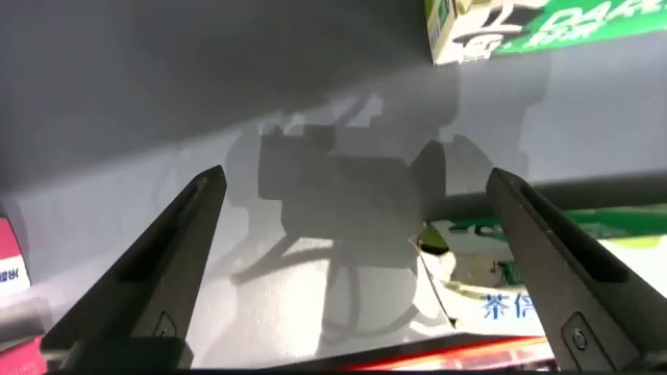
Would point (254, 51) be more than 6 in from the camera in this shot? yes
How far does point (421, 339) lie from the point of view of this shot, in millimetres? about 180 mm
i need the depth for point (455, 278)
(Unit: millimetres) about 143 mm
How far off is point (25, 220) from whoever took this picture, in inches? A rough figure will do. about 8 in
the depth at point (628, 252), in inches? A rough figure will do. about 5 in
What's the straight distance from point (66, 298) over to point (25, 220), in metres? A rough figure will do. about 0.05 m
